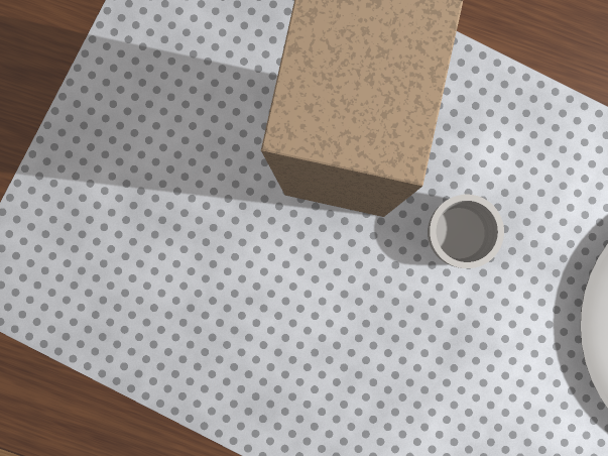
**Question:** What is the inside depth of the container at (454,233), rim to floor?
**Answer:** Approximately 3.0 cm.

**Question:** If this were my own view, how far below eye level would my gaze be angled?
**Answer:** Approximately 87°.

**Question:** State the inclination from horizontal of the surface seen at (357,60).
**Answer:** Approximately 0°.

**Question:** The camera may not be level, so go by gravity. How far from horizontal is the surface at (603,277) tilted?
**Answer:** Approximately 24°.

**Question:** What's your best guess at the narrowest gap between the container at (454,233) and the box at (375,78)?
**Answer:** Approximately 3.2 cm.

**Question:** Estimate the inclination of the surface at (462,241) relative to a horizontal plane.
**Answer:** Approximately 0°.

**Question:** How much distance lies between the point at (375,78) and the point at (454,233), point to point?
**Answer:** Approximately 24.0 cm.

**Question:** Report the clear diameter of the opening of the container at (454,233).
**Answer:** Approximately 4.4 cm.

